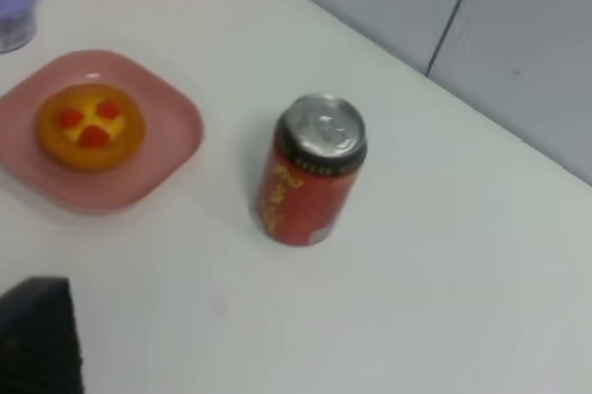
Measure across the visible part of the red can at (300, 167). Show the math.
Actual size ≈ 6.0 cm
Edges: (268, 158), (353, 182)
Size in the image = √((353 − 268)² + (182 − 158)²) = 88 px
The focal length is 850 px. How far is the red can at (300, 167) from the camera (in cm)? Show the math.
Distance = focal length × actual size ÷ size in the image = 850 × 6.0 ÷ 88 = 58.0 cm
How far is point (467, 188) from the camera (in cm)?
72.4
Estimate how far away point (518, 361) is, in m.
0.63
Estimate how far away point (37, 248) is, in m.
0.58
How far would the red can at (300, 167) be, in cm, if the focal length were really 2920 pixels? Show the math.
Distance = focal length × actual size ÷ size in the image = 2920 × 6.0 ÷ 88 = 199.1 cm
